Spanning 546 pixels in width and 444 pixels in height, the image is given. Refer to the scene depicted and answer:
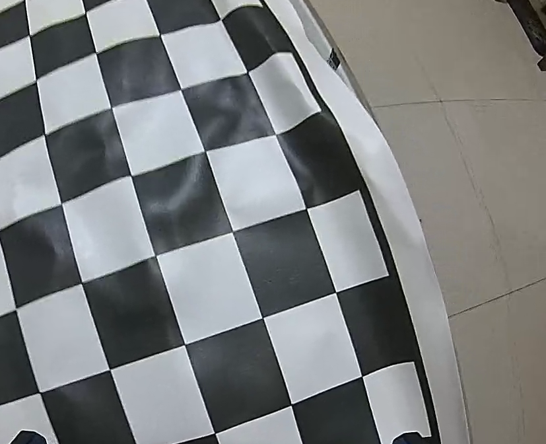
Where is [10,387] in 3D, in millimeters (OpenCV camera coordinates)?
(-155, 93, 198)

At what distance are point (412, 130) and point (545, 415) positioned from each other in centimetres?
100.2

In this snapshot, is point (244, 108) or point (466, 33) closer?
point (244, 108)

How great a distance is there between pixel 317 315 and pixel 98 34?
0.811 ft

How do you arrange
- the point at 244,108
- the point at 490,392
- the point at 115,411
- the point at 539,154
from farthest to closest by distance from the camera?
1. the point at 539,154
2. the point at 490,392
3. the point at 244,108
4. the point at 115,411

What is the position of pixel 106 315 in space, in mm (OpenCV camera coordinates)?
(-94, 51, 219)

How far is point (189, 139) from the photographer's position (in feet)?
0.828

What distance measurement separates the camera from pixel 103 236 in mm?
230

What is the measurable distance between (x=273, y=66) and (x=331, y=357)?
18.9 centimetres

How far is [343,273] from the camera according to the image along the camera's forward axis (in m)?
0.243

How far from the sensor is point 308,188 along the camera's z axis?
0.251 m

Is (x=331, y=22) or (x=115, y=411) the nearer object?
(x=115, y=411)

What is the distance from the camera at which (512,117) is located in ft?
4.303

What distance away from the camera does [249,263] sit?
0.238m

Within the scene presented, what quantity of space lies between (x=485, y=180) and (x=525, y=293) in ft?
1.206

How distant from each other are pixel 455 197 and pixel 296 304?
1081 mm

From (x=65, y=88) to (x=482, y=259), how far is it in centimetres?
118.3

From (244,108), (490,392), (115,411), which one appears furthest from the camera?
(490,392)

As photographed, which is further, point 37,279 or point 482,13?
point 482,13

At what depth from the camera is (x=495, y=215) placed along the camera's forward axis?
3.892ft

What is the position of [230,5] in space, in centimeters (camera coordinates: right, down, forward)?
(-2.4, -16.6, 28.6)

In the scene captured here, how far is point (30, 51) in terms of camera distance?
260 millimetres

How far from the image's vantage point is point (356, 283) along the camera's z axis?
24.3 centimetres
